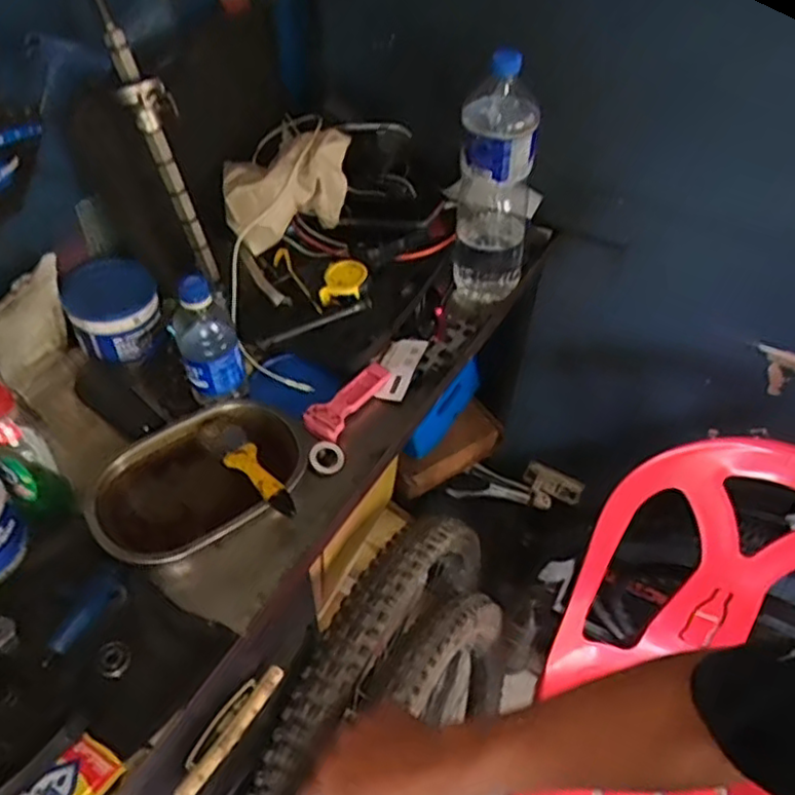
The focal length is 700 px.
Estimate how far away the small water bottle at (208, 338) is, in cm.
75.0
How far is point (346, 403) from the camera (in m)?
0.796
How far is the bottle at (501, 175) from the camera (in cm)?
87.8
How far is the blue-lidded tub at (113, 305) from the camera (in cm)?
82.8
